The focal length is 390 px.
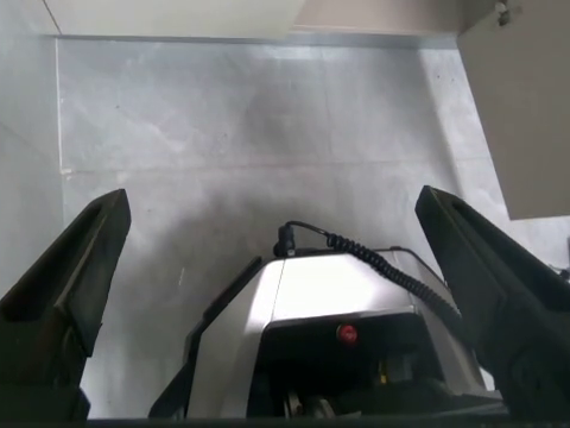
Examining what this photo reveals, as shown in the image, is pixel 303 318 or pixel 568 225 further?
pixel 568 225

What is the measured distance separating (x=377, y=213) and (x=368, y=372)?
41.2cm

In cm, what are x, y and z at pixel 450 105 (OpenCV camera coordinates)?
(40.3, -26.7, 99.3)

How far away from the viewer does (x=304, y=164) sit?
2.836 feet

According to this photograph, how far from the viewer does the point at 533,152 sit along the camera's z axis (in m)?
0.759

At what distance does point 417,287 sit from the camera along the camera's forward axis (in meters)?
0.606

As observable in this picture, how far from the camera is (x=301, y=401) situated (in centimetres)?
56.1

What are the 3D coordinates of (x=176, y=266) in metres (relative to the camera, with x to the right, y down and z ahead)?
(-0.222, 0.107, 0.767)

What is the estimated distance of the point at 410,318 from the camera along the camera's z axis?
0.607 metres

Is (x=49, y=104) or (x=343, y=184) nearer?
(x=49, y=104)

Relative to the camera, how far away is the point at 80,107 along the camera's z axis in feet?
2.378

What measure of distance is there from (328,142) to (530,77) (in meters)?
0.382

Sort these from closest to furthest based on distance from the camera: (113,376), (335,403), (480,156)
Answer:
1. (335,403)
2. (113,376)
3. (480,156)

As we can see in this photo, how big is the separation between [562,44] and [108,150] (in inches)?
32.01

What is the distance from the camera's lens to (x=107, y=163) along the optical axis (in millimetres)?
738

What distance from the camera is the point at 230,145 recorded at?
815 mm

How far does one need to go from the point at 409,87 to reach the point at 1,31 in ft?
2.723

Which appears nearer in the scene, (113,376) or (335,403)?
(335,403)

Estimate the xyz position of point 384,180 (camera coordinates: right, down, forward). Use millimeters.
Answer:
(227, -79, 925)

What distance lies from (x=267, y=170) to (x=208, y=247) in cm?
20.9

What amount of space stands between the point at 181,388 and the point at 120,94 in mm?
565

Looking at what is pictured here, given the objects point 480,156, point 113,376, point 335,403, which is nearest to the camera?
point 335,403

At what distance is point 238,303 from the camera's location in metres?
0.540
